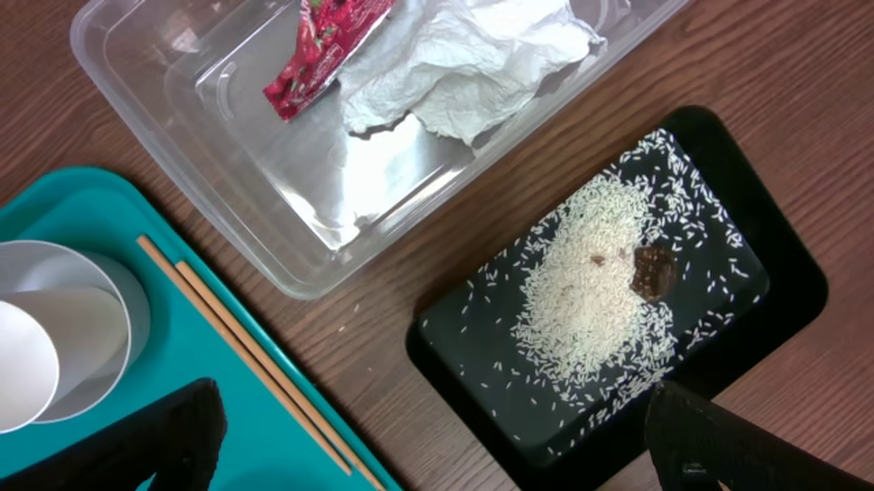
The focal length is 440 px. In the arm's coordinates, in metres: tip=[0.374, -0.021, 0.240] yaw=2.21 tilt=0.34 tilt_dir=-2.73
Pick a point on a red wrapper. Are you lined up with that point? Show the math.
Red wrapper: pixel (337, 22)
Going straight down, the gripper lands at: (408, 256)
Error right in the picture ~ -0.047 m
Error up in the picture ~ 0.157 m
Picture right, in the arm's axes = (cos(yaw), sin(yaw)) = (cos(2.21), sin(2.21)) = (-0.597, 0.803)
Picture up, in the arm's axes = (-sin(yaw), cos(yaw)) = (-0.803, -0.597)
Move = error right * picture right + error up * picture up = -0.047 * (-0.597, 0.803) + 0.157 * (-0.803, -0.597) = (-0.098, -0.131) m
Target = tip + move = (0.374, -0.021) + (-0.098, -0.131) = (0.276, -0.152) m
Length of the move = sqrt((-0.098)**2 + (-0.131)**2) = 0.164 m
Lined up (within 0.02 m)? 0.164 >= 0.02, so no
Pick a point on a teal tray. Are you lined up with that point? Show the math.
Teal tray: pixel (83, 210)
Going straight down, the gripper lands at: (408, 256)
Error right in the picture ~ -0.236 m
Error up in the picture ~ 0.035 m
Picture right, in the arm's axes = (cos(yaw), sin(yaw)) = (cos(2.21), sin(2.21)) = (-0.597, 0.803)
Picture up, in the arm's axes = (-sin(yaw), cos(yaw)) = (-0.803, -0.597)
Move = error right * picture right + error up * picture up = -0.236 * (-0.597, 0.803) + 0.035 * (-0.803, -0.597) = (0.113, -0.210) m
Target = tip + move = (0.374, -0.021) + (0.113, -0.210) = (0.487, -0.231) m
Length of the move = sqrt(0.113**2 + (-0.210)**2) = 0.238 m
Lined up (within 0.02 m)? 0.238 >= 0.02, so no
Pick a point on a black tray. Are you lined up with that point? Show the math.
Black tray: pixel (790, 306)
Going straight down, the gripper lands at: (408, 256)
Error right in the picture ~ 0.299 m
Error up in the picture ~ -0.035 m
Picture right, in the arm's axes = (cos(yaw), sin(yaw)) = (cos(2.21), sin(2.21)) = (-0.597, 0.803)
Picture up, in the arm's axes = (-sin(yaw), cos(yaw)) = (-0.803, -0.597)
Move = error right * picture right + error up * picture up = 0.299 * (-0.597, 0.803) + (-0.035) * (-0.803, -0.597) = (-0.150, 0.261) m
Target = tip + move = (0.374, -0.021) + (-0.150, 0.261) = (0.224, 0.240) m
Length of the move = sqrt((-0.150)**2 + 0.261**2) = 0.301 m
Lined up (within 0.02 m)? 0.301 >= 0.02, so no
